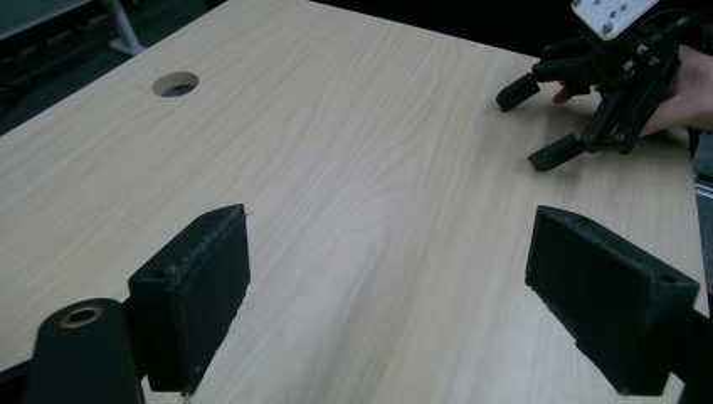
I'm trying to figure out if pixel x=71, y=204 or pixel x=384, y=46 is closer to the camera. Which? pixel x=71, y=204
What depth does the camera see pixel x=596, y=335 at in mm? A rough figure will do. 75
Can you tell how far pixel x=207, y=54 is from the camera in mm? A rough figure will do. 442
